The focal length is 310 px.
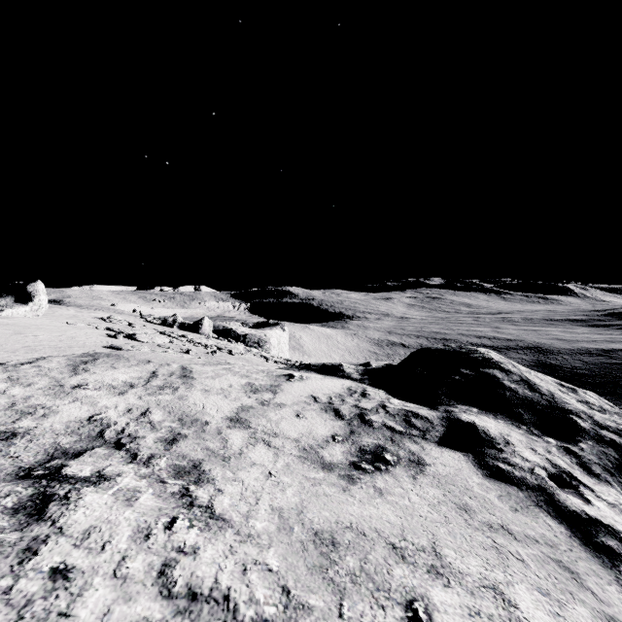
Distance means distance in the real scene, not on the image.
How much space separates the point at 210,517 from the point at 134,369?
6281 millimetres

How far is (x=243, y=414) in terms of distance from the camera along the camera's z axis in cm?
696

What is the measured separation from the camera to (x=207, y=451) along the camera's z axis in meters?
5.34

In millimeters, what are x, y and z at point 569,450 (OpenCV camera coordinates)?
(5886, 3181, 7094)

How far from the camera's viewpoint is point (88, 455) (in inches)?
187

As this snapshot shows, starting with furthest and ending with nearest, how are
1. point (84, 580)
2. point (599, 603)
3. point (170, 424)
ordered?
point (170, 424)
point (599, 603)
point (84, 580)

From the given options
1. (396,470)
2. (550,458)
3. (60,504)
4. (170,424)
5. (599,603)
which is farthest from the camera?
(550,458)

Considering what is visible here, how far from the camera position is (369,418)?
7.43m

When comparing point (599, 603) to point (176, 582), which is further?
point (599, 603)

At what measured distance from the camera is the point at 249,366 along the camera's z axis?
11.1m

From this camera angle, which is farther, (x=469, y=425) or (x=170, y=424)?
(x=469, y=425)

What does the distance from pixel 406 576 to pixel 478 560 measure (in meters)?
1.15

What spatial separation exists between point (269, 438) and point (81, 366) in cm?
610

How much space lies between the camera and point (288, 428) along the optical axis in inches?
260

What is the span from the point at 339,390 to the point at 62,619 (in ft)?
24.4

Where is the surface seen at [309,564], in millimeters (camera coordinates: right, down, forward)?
(-16, 2846, 3496)

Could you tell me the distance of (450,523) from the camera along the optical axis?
4574 mm

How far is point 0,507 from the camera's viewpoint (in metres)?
3.40

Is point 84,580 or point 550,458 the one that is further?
point 550,458

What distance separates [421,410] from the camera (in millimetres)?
8117

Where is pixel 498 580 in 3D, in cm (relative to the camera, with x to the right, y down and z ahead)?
(225, 324, 373)

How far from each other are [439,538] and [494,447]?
10.9 feet

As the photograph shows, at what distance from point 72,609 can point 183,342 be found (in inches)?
974
